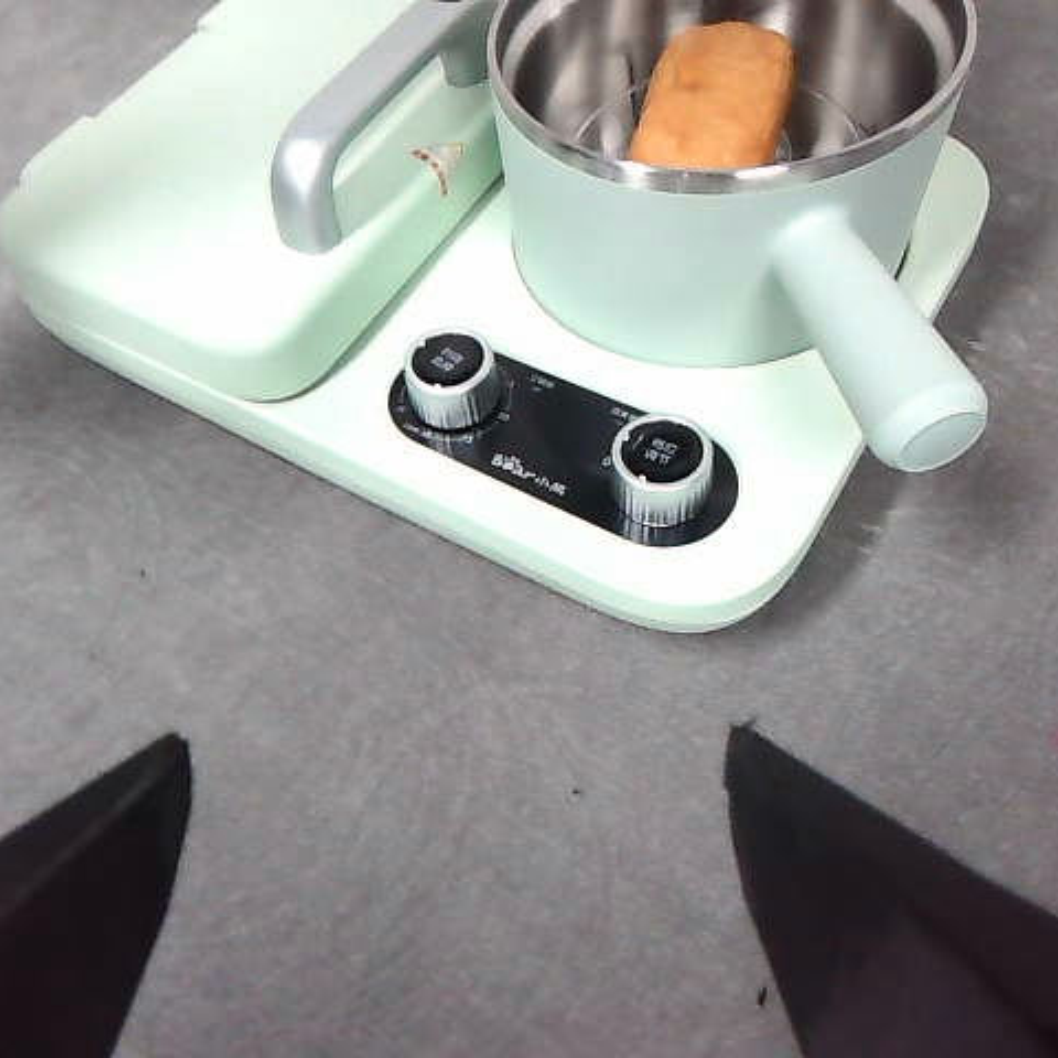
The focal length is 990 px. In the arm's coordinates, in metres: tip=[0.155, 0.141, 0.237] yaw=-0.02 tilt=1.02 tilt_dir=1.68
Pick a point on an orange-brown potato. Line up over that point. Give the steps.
Orange-brown potato: at (715, 93)
Where the gripper would land: below the picture
Gap right in the picture ≈ 0.068 m
Gap up in the picture ≈ 0.250 m
Picture right, in the arm's axes = (cos(yaw), sin(yaw)) = (cos(-0.02), sin(-0.02)) = (1.000, -0.020)
Picture up, in the arm's axes = (-sin(yaw), cos(yaw)) = (0.020, 1.000)
Move = gap right * picture right + gap up * picture up = 0.068 * (1.000, -0.020) + 0.250 * (0.020, 1.000) = (0.073, 0.249) m
Goal = tip + move = (0.155, 0.141) + (0.073, 0.249) = (0.228, 0.390) m
Distance to move = sqrt(0.073^2 + 0.249^2) = 0.259 m
Already lined up (within 0.02 m)? 0.259 >= 0.02, so no
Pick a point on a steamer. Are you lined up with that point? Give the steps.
Steamer: at (704, 232)
Where the gripper would land: below the picture
Gap right in the picture ≈ 0.059 m
Gap up in the picture ≈ 0.209 m
Picture right, in the arm's axes = (cos(yaw), sin(yaw)) = (cos(-0.02), sin(-0.02)) = (1.000, -0.020)
Picture up, in the arm's axes = (-sin(yaw), cos(yaw)) = (0.020, 1.000)
Move = gap right * picture right + gap up * picture up = 0.059 * (1.000, -0.020) + 0.209 * (0.020, 1.000) = (0.063, 0.208) m
Goal = tip + move = (0.155, 0.141) + (0.063, 0.208) = (0.218, 0.349) m
Distance to move = sqrt(0.063^2 + 0.208^2) = 0.217 m
Lined up (within 0.02 m)? 0.217 >= 0.02, so no
